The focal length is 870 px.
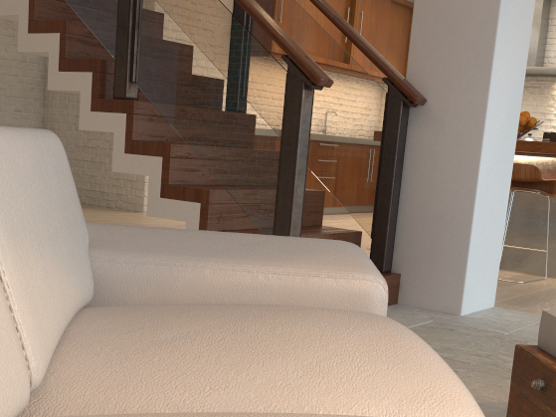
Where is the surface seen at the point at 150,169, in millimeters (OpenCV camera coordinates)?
(-607, -181, 4143)

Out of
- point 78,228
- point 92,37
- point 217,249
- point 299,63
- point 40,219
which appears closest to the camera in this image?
point 40,219

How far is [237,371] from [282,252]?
0.84 m

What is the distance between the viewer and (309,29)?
475 cm

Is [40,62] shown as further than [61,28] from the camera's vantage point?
Yes

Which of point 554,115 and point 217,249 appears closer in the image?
point 217,249

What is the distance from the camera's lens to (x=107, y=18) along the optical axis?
4351 mm

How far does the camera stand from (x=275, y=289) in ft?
6.47

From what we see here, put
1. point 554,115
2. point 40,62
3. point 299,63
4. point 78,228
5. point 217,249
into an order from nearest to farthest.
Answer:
point 78,228
point 217,249
point 299,63
point 40,62
point 554,115

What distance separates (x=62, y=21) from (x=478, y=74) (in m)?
2.08

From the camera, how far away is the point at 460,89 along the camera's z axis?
4.34 m

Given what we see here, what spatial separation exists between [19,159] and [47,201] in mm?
160

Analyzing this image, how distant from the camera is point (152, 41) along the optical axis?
13.7ft

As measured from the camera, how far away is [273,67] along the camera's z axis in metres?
3.80

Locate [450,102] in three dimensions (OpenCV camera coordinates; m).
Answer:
(0.84, -0.51, 4.36)

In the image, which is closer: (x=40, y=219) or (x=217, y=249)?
(x=40, y=219)

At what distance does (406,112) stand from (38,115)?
5888 mm

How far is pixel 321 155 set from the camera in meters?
4.71

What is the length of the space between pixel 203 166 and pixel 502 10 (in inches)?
62.4

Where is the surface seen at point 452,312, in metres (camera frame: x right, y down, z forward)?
(0.87, 0.52, 4.35)

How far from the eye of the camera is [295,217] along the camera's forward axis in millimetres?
3731

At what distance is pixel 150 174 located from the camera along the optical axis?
163 inches

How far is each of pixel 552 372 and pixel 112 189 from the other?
23.7 ft
